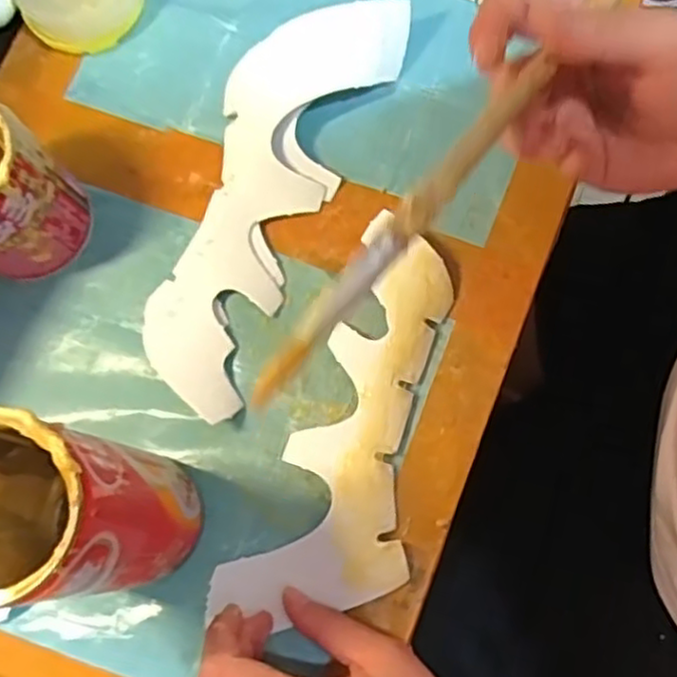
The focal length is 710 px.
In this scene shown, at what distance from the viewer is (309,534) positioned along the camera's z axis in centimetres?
34.5

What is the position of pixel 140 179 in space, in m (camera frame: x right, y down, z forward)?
(-0.102, -0.082, 0.416)

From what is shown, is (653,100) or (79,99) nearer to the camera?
(653,100)

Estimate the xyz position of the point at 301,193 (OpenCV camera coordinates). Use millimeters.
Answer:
(-17, -75, 394)

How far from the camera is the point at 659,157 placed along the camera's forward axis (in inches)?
12.03

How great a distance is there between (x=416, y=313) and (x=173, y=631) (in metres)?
0.195

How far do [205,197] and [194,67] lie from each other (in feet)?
0.262

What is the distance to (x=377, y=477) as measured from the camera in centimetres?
34.3

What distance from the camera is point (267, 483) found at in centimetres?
35.9

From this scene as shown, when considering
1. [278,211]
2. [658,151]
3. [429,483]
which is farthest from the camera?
[278,211]

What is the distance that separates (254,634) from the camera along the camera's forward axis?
0.326 m

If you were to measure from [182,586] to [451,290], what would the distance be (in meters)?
0.200

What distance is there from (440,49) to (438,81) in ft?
0.063

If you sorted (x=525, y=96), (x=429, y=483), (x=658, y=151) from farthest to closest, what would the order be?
(x=429, y=483), (x=658, y=151), (x=525, y=96)

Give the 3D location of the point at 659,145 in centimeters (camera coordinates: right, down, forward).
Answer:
(14.2, -8.4, 30.3)

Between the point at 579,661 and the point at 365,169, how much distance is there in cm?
36.3

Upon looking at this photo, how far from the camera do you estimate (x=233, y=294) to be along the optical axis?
38.0 centimetres

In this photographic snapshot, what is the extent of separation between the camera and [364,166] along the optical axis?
0.398 metres

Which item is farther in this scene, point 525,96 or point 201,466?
point 201,466

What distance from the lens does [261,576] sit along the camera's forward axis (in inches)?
13.54

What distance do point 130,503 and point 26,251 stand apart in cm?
14.0

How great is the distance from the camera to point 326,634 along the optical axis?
0.315 metres

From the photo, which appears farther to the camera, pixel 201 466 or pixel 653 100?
pixel 201 466
